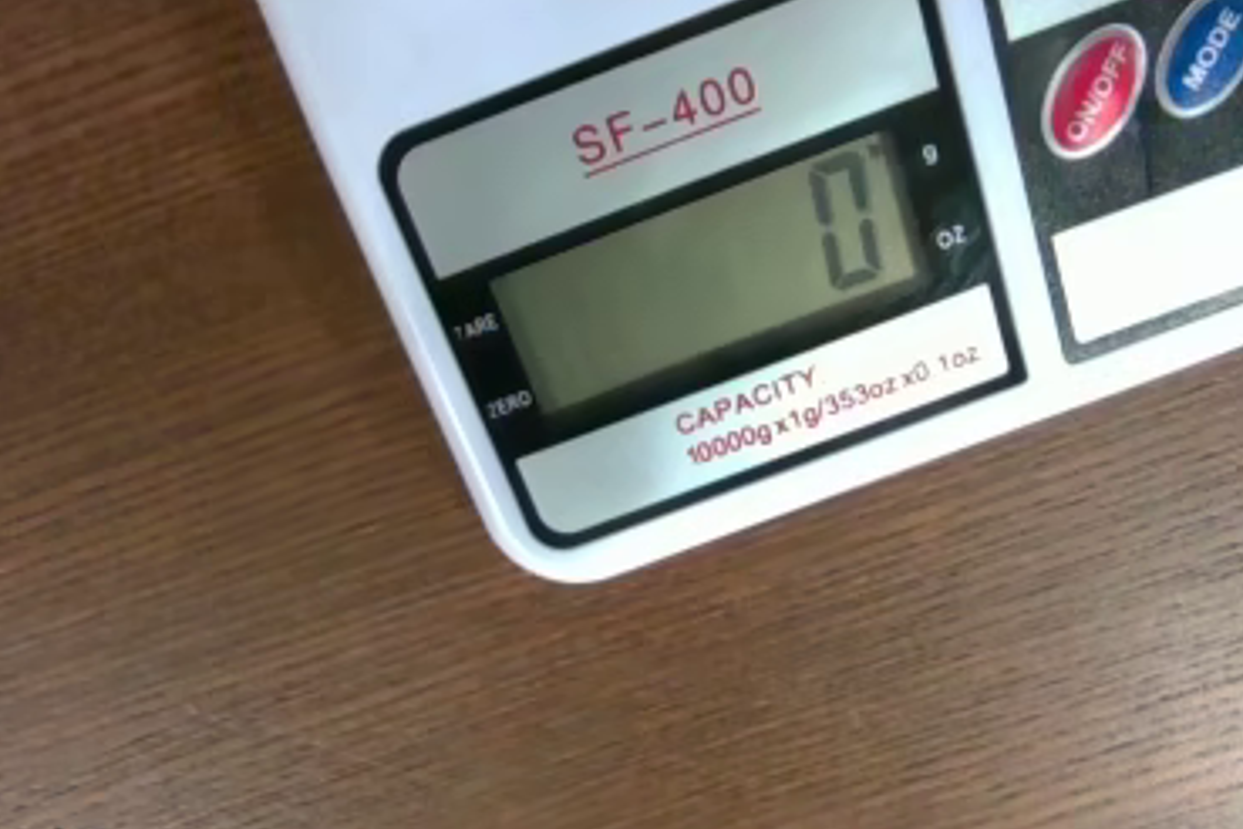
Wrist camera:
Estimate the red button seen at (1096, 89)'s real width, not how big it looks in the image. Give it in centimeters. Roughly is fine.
1 cm.
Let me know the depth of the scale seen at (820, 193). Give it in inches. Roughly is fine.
5 in.
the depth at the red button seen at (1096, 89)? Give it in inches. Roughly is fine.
5 in.
